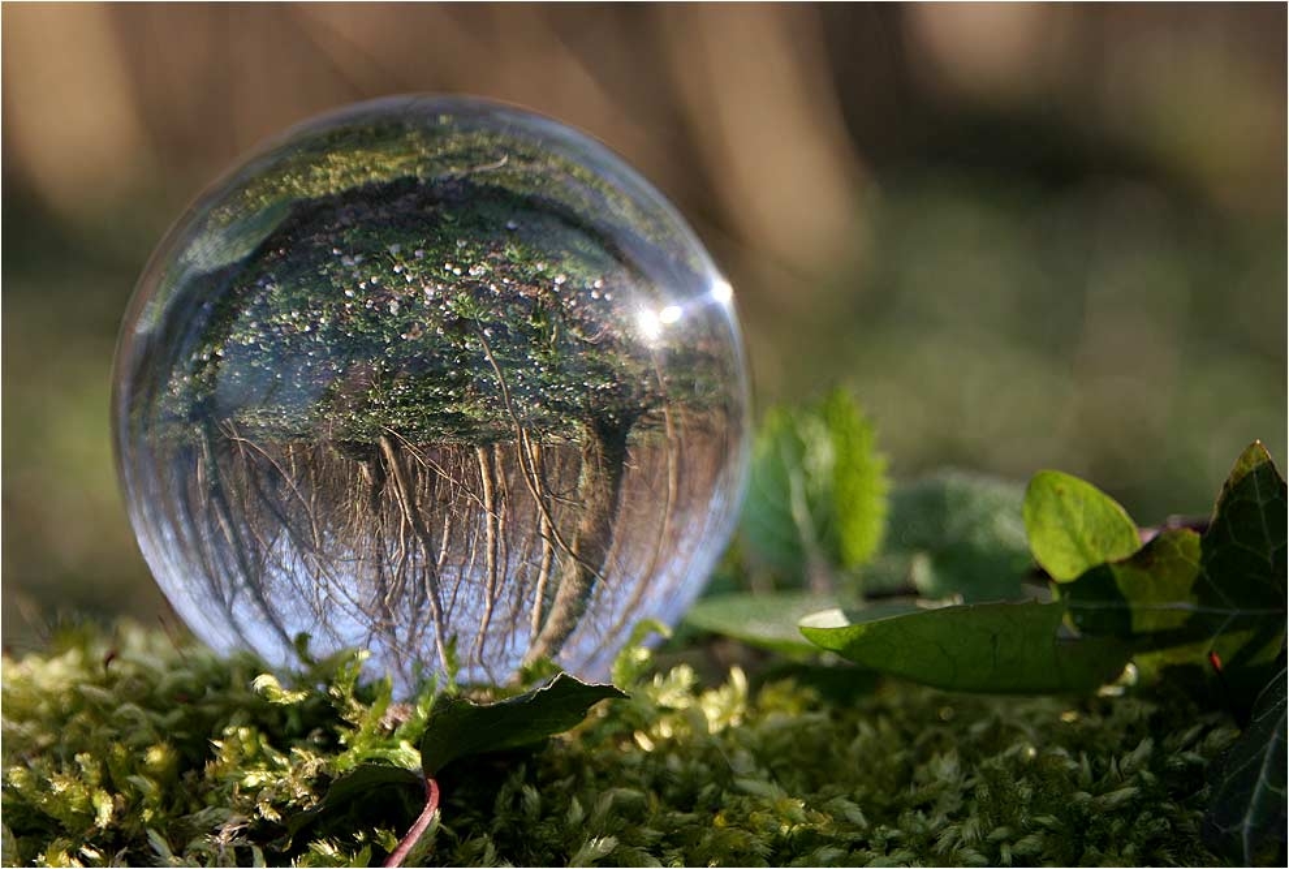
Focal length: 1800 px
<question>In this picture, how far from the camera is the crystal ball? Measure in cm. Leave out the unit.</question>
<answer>21.9</answer>
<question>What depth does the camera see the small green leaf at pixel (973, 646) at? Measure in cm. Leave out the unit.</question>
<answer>22.6</answer>
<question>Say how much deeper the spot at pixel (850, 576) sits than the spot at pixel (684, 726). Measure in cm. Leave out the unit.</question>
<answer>4.3</answer>
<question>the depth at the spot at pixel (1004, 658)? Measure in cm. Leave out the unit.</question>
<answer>22.9</answer>
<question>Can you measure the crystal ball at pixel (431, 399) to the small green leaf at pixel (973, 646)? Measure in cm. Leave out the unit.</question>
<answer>7.4</answer>
